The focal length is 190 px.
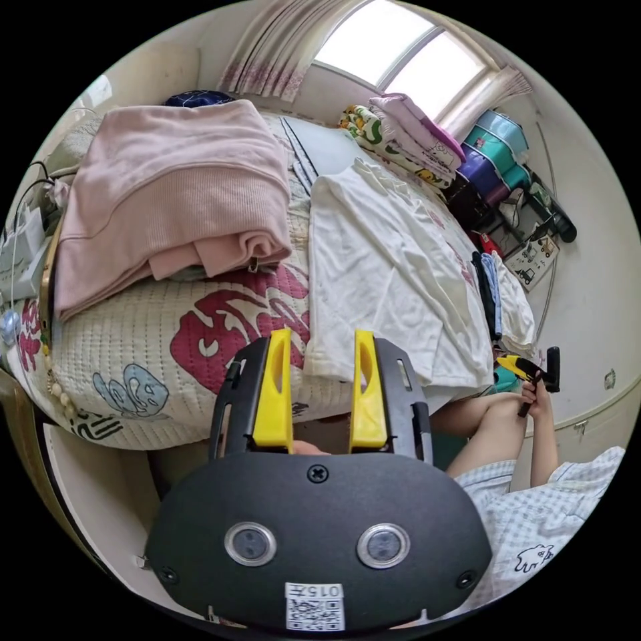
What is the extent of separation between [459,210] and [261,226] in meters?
3.137

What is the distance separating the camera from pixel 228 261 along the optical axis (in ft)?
0.708

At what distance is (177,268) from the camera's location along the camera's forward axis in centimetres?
19.0

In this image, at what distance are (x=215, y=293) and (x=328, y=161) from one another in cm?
81.2

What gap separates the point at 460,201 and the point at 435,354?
2877mm

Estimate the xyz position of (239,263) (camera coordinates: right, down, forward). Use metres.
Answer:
(-0.110, -0.086, 0.230)

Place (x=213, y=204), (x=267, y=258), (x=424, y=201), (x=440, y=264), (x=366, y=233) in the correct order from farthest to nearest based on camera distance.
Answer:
(x=424, y=201), (x=440, y=264), (x=366, y=233), (x=267, y=258), (x=213, y=204)

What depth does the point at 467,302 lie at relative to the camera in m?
0.601

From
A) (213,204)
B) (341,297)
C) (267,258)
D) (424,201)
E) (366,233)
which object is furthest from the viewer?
(424,201)

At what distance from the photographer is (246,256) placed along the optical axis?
0.225m

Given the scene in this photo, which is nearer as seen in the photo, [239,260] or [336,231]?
[239,260]

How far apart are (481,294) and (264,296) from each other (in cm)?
115.5

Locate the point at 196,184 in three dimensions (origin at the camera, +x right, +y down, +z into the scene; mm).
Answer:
(-157, -179, 162)

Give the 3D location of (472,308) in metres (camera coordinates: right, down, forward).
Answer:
(0.617, -0.080, 0.623)

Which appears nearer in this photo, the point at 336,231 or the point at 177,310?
the point at 177,310

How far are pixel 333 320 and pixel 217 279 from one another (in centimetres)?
20.2

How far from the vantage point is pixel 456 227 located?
4.426 ft

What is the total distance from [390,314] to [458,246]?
1176 mm

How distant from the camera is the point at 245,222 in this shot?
19.6 cm

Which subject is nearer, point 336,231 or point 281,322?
point 281,322

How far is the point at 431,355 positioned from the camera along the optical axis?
1.287 ft

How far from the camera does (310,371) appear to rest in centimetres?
26.9

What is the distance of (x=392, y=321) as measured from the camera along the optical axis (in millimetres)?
382
